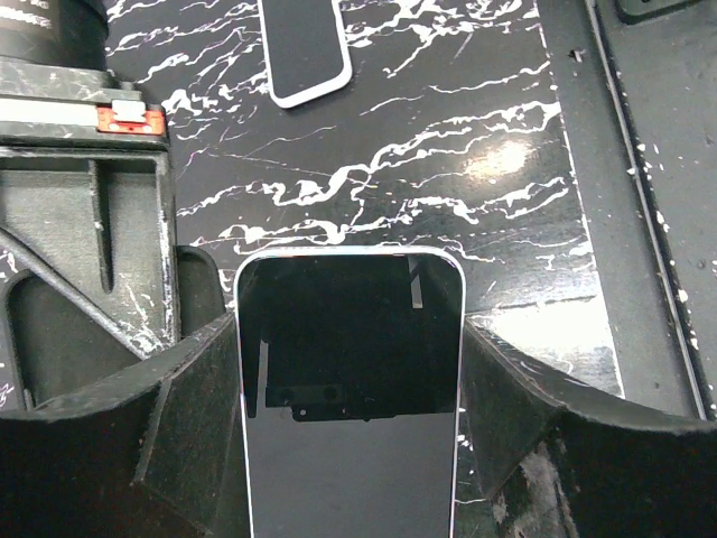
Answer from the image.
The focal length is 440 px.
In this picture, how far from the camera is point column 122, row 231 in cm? 16.1 centimeters.
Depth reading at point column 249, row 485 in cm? 15.1 centimeters.
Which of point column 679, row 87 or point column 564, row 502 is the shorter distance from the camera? Point column 564, row 502.
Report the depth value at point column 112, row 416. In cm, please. 6.7 centimeters.
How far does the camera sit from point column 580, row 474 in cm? 6.8 centimeters.
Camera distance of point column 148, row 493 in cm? 7.8 centimeters.
